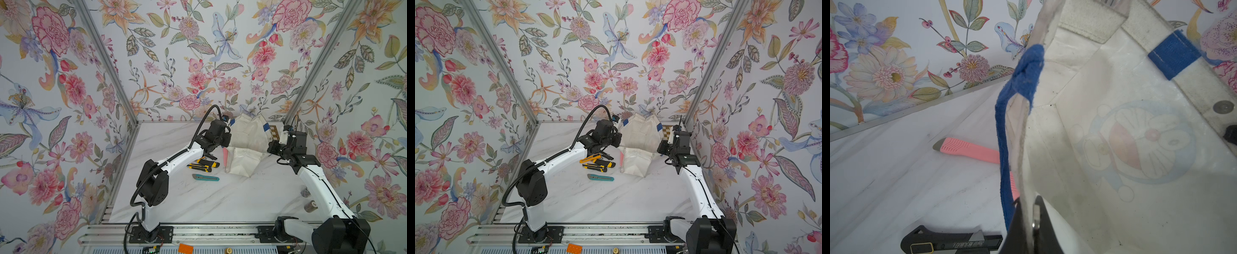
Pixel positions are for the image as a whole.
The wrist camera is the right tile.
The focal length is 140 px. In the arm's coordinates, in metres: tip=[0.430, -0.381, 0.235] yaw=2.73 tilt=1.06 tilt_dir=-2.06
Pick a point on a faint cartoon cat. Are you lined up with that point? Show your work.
Faint cartoon cat: pixel (1138, 141)
Where the gripper would land if it went straight down: (1016, 217)
Error right in the image ≈ 0.174 m
Error up in the image ≈ 0.090 m
Image right, in the arm's axes = (cos(yaw), sin(yaw)) = (cos(2.73), sin(2.73)) = (-0.916, 0.400)
Image up, in the arm's axes = (-sin(yaw), cos(yaw)) = (-0.400, -0.916)
Move = error right · image right + error up · image up = 0.174 · (-0.916, 0.400) + 0.090 · (-0.400, -0.916) = (-0.195, -0.013) m
New position = tip + move = (0.430, -0.381) + (-0.195, -0.013) = (0.235, -0.394) m
Distance to move = √((-0.195)² + (-0.013)²) = 0.195 m
Lined up (within 0.02 m)? 0.195 ≥ 0.02, so no
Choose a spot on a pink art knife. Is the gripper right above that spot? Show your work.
Pink art knife: pixel (966, 149)
Where the gripper would land if it went straight down: (1016, 217)
Error right in the image ≈ -0.118 m
Error up in the image ≈ 0.120 m
Image right, in the arm's axes = (cos(yaw), sin(yaw)) = (cos(2.73), sin(2.73)) = (-0.916, 0.400)
Image up, in the arm's axes = (-sin(yaw), cos(yaw)) = (-0.400, -0.916)
Move = error right · image right + error up · image up = -0.118 · (-0.916, 0.400) + 0.120 · (-0.400, -0.916) = (0.060, -0.157) m
New position = tip + move = (0.430, -0.381) + (0.060, -0.157) = (0.490, -0.538) m
Distance to move = √(0.060² + (-0.157)²) = 0.168 m
Lined up (within 0.02 m)? 0.168 ≥ 0.02, so no
